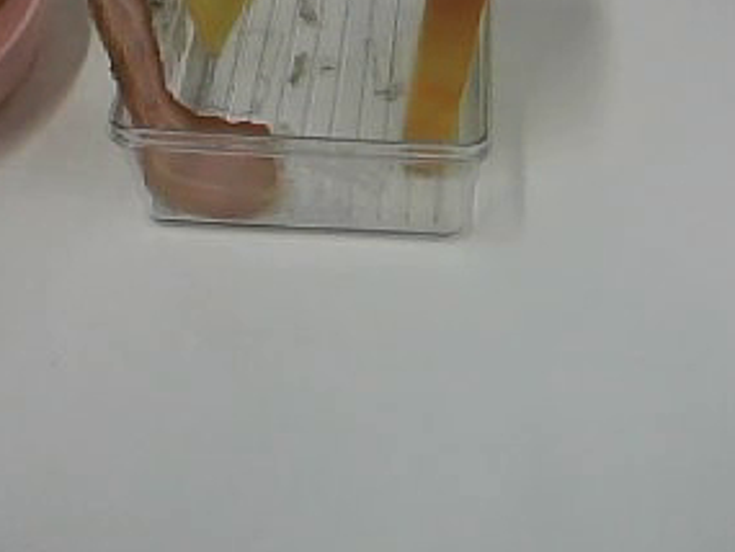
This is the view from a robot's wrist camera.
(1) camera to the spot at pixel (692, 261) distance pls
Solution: It's roughly 466 millimetres from the lens.
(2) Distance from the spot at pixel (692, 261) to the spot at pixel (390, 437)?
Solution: approx 134 millimetres
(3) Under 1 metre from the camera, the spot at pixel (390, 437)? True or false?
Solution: True
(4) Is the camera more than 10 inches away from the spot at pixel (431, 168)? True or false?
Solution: True
